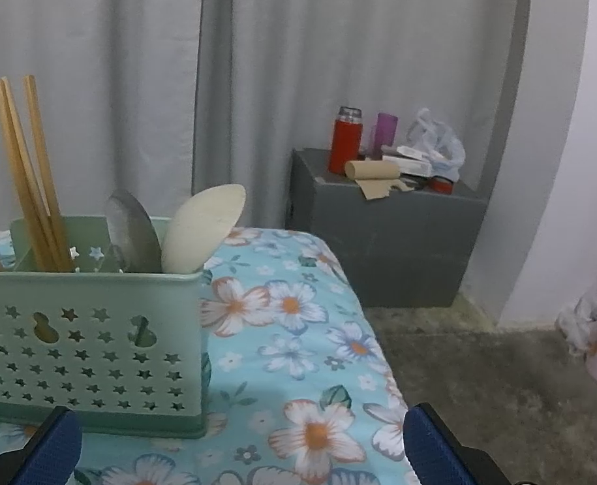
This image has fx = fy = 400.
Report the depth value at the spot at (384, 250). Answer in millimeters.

1245 mm

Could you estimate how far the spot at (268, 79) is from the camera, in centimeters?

108.4 cm

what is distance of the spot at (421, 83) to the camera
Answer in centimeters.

116.4 cm

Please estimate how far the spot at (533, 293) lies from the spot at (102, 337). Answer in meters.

1.414 m

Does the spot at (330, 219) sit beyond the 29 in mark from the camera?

yes

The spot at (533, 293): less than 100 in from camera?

yes

